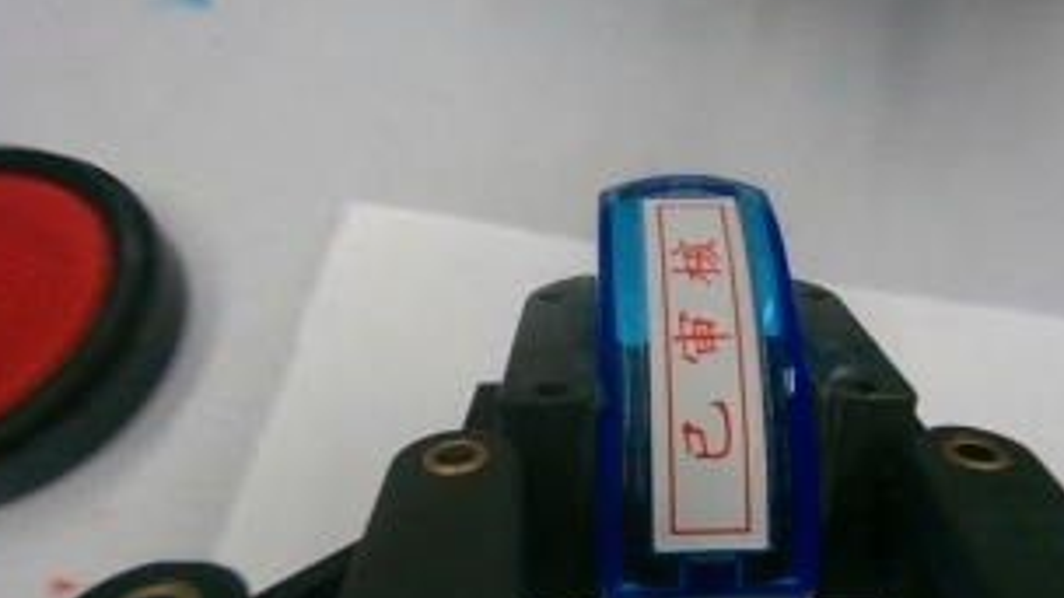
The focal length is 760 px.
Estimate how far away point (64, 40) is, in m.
0.172
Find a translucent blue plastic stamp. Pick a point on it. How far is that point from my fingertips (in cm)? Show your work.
Where the fingertips would meet: at (671, 359), depth ≈ 10.8 cm
Translucent blue plastic stamp: at (705, 417), depth ≈ 8.6 cm
Ahead = object depth − fingertip depth = 8.6 − 10.8 = -2.2 cm
Right of the fingertips ≈ 0.3 cm
Down from the fingertips ≈ 0.8 cm
Straight-line distance = √(ahead² + right² + down²) = √((-2.2)² + 0.3² + 0.8²) = 2.4 cm
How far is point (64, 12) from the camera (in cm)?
17.6
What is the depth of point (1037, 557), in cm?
6.3
